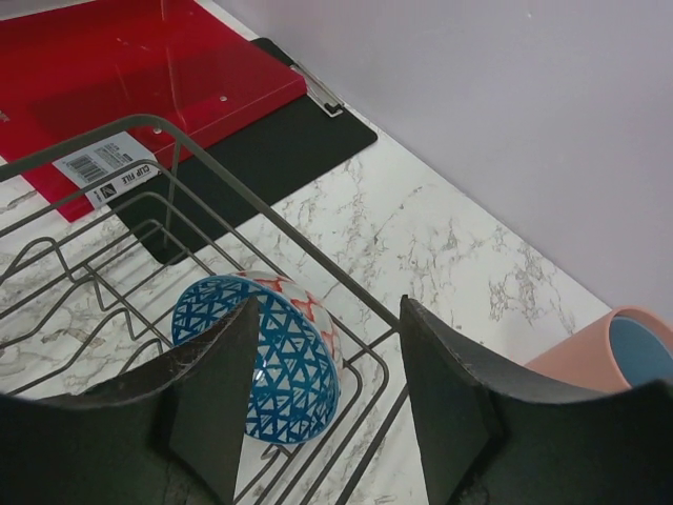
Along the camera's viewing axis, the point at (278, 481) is 291mm out.
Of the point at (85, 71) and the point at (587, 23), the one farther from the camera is the point at (85, 71).
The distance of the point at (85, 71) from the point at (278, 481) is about 433mm.
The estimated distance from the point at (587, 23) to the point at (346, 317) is 329mm.
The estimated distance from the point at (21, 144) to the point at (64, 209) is 79mm.
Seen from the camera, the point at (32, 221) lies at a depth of 328mm.
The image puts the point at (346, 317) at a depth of 376mm.
